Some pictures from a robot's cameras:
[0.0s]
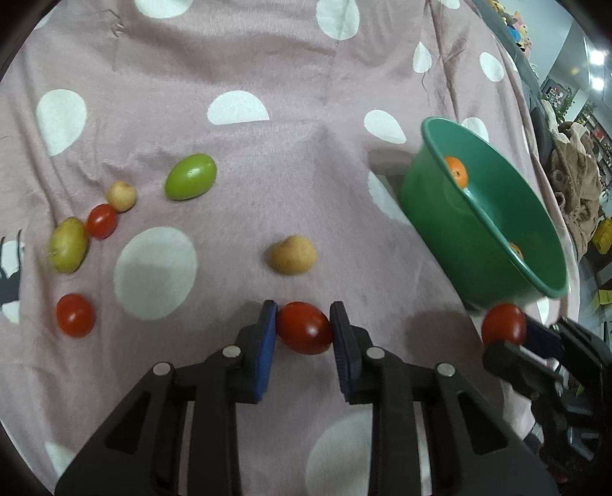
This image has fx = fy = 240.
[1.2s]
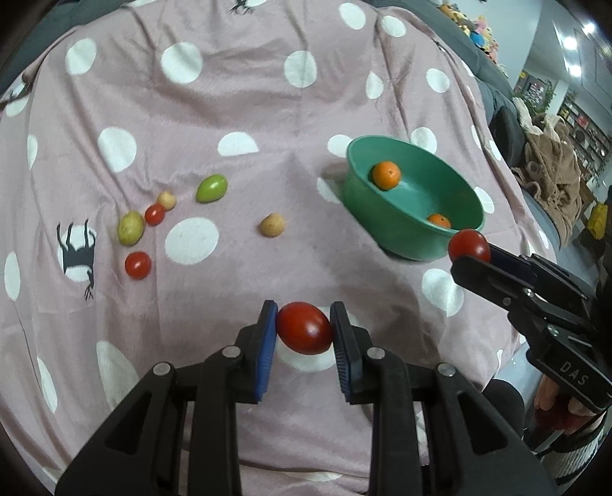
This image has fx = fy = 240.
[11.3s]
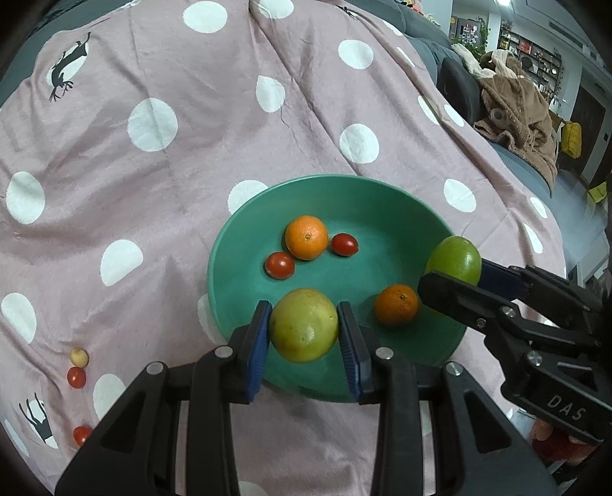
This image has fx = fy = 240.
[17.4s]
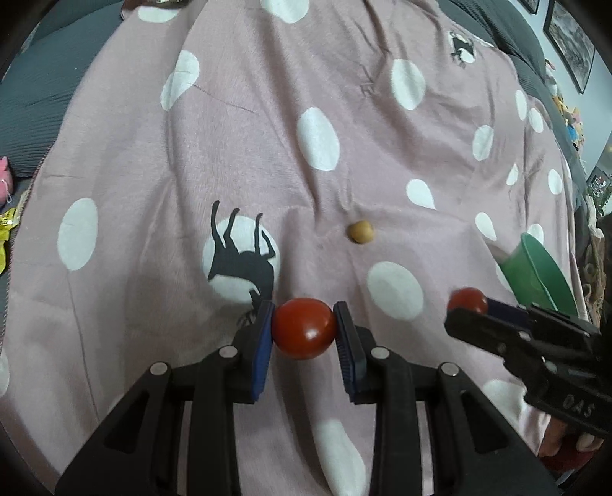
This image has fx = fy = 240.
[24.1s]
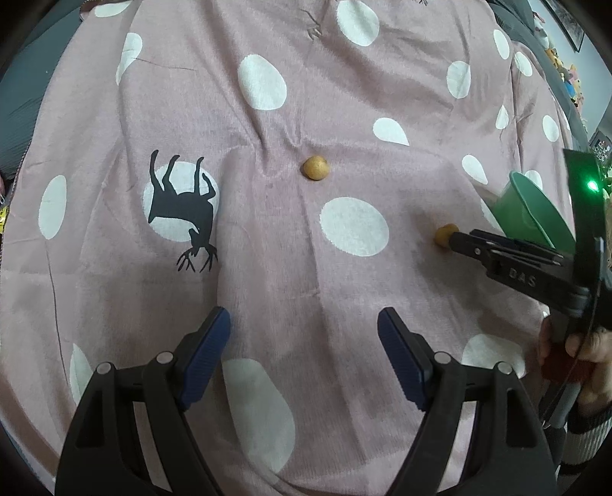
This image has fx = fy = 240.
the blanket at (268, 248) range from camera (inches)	7
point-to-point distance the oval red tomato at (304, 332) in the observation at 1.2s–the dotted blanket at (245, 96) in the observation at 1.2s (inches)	14
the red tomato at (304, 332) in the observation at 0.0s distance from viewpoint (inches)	4
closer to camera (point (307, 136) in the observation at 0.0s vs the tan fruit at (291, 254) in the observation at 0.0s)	tan fruit at (291, 254) in the observation at 0.0s
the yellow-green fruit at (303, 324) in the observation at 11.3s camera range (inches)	4
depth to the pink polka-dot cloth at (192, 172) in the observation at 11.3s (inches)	11
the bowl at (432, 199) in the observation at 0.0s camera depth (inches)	5
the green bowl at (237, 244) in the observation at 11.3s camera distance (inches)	8
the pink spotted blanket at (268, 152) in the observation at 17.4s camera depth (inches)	8
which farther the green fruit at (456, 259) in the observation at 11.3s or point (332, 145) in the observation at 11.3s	point (332, 145) in the observation at 11.3s
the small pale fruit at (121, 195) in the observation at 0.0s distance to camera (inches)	6
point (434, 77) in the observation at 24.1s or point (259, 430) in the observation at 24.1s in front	point (259, 430) in the observation at 24.1s
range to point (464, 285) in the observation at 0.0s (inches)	5
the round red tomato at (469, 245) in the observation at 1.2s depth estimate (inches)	4
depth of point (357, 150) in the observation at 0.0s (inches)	8
